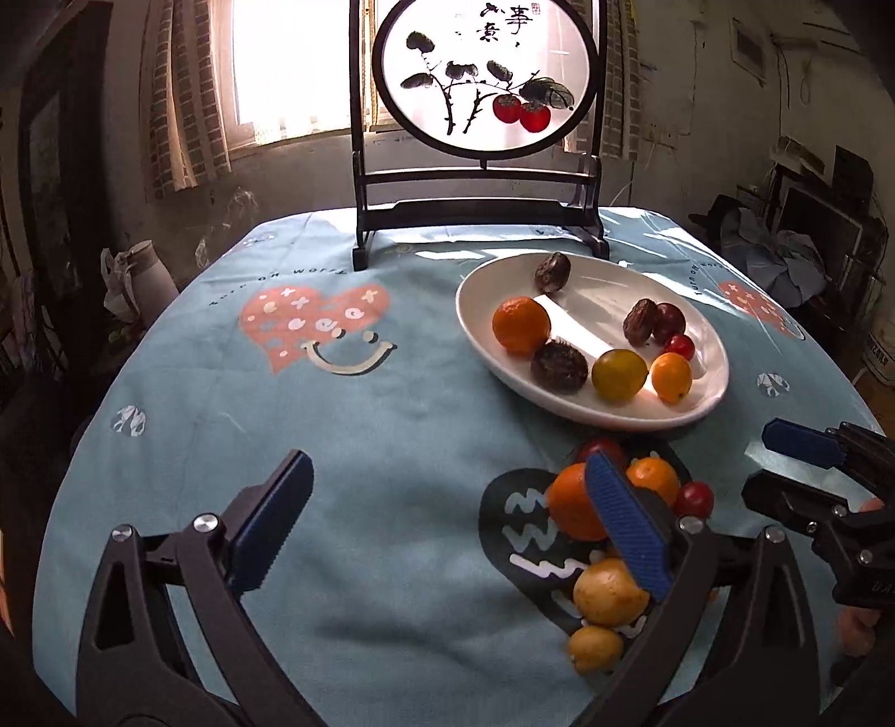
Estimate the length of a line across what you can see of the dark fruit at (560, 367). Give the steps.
Real size ≈ 4.2 cm
Endpoints: (533, 356), (587, 379)
Apparent size = √((587 − 533)² + (379 − 356)²) = 59 px
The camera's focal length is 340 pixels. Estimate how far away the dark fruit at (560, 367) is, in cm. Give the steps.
Depth = focal length × real size / apparent size = 340 × 4.2 / 59 = 24.2 cm
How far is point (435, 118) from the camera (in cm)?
38.7
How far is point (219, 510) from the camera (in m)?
0.162
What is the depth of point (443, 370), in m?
0.270
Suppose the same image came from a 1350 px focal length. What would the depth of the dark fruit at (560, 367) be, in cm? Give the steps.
Depth = focal length × real size / apparent size = 1350 × 4.2 / 59 = 96.1 cm
